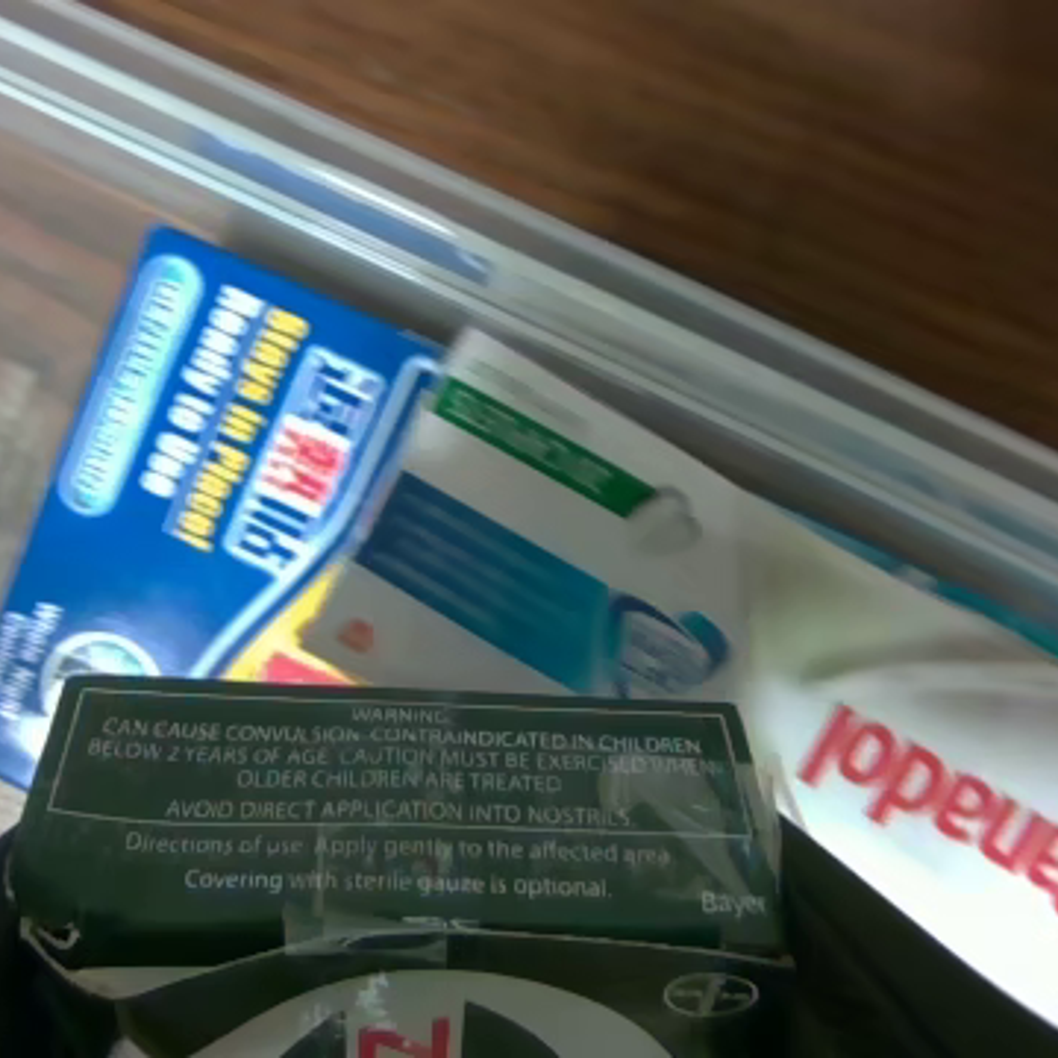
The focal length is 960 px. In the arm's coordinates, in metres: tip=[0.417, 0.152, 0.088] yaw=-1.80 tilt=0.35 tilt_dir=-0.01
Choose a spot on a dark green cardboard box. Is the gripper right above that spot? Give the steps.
Dark green cardboard box: pixel (407, 794)
Where the gripper would land: (409, 875)
Gap right in the image ≈ 0.002 m
Gap up in the image ≈ 0.015 m
Image right, in the arm's axes = (cos(yaw), sin(yaw)) = (cos(-1.80), sin(-1.80)) = (-0.227, -0.974)
Image up, in the arm's axes = (-sin(yaw), cos(yaw)) = (0.974, -0.227)
Move = gap right × image right + gap up × image up = 0.002 × (-0.227, -0.974) + 0.015 × (0.974, -0.227) = (0.014, -0.005) m
New position = tip + move = (0.417, 0.152) + (0.014, -0.005) = (0.431, 0.147) m
Length of the move = √(0.014² + (-0.005)²) = 0.015 m
Lined up (within 0.02 m)? 0.015 < 0.02, so yes
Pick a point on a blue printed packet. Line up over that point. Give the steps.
Blue printed packet: pixel (171, 483)
Where the gripper would land: (409, 875)
Gap right in the image ≈ -0.043 m
Gap up in the image ≈ 0.036 m
Image right, in the arm's axes = (cos(yaw), sin(yaw)) = (cos(-1.80), sin(-1.80)) = (-0.227, -0.974)
Image up, in the arm's axes = (-sin(yaw), cos(yaw)) = (0.974, -0.227)
Move = gap right × image right + gap up × image up = -0.043 × (-0.227, -0.974) + 0.036 × (0.974, -0.227) = (0.045, 0.034) m
New position = tip + move = (0.417, 0.152) + (0.045, 0.034) = (0.462, 0.186) m
Length of the move = √(0.045² + 0.034²) = 0.056 m
Already lined up (within 0.02 m)? 0.056 ≥ 0.02, so no
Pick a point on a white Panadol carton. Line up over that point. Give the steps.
White Panadol carton: pixel (980, 809)
Where the gripper would land: (409, 875)
Gap right in the image ≈ 0.071 m
Gap up in the image ≈ -0.004 m
Image right, in the arm's axes = (cos(yaw), sin(yaw)) = (cos(-1.80), sin(-1.80)) = (-0.227, -0.974)
Image up, in the arm's axes = (-sin(yaw), cos(yaw)) = (0.974, -0.227)
Move = gap right × image right + gap up × image up = 0.071 × (-0.227, -0.974) + (-0.004) × (0.974, -0.227) = (-0.020, -0.068) m
New position = tip + move = (0.417, 0.152) + (-0.020, -0.068) = (0.397, 0.084) m
Length of the move = √((-0.020)² + (-0.068)²) = 0.071 m
Already lined up (within 0.02 m)? 0.071 ≥ 0.02, so no
